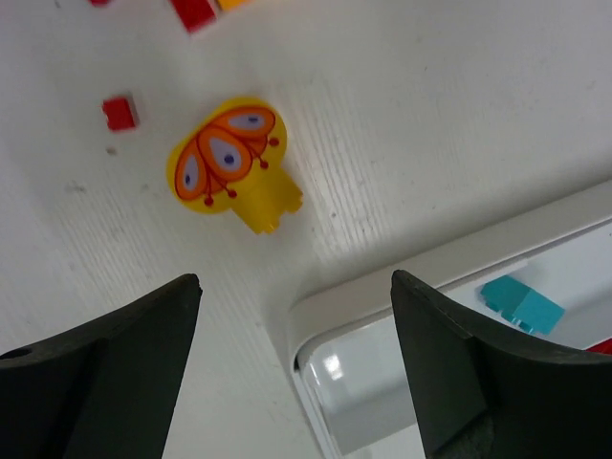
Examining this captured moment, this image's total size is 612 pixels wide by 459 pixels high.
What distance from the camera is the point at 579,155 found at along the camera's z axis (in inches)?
9.45

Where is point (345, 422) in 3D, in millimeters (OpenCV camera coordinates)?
(24, 121, 240)

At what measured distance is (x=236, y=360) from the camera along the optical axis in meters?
0.239

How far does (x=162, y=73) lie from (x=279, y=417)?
22.4 cm

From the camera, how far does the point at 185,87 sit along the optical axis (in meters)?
0.195

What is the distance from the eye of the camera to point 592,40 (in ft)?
0.729

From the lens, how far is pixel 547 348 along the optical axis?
74 millimetres

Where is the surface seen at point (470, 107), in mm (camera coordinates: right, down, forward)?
(96, -73, 221)

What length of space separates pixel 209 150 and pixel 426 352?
12.7 centimetres

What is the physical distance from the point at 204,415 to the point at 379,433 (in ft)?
0.370

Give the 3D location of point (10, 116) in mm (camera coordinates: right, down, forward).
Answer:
(-148, -58, 186)

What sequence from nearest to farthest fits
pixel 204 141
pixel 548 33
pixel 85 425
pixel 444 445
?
pixel 85 425, pixel 444 445, pixel 204 141, pixel 548 33

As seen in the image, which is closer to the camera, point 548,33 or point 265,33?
point 265,33

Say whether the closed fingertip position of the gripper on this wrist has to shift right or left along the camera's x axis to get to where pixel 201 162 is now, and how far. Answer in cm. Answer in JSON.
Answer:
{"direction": "left", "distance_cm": 4.4}

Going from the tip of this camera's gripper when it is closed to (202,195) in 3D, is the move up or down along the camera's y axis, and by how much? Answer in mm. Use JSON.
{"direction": "up", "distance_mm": 37}

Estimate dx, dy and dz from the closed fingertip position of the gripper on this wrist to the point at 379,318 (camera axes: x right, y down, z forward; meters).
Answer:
(0.041, 0.025, 0.043)

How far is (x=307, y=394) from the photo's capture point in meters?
0.202

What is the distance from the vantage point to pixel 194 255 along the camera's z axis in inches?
8.57

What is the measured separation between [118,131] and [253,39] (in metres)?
0.085

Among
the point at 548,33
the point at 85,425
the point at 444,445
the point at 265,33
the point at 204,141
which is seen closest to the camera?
the point at 85,425

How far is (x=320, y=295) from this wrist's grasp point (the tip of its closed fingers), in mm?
82

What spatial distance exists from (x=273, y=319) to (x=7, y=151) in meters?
0.169

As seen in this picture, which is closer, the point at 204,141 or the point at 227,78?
the point at 204,141

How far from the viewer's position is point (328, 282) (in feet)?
0.772

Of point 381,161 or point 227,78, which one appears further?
point 381,161

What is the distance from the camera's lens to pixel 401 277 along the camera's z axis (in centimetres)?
13.7

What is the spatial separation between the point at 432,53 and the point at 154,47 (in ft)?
0.488
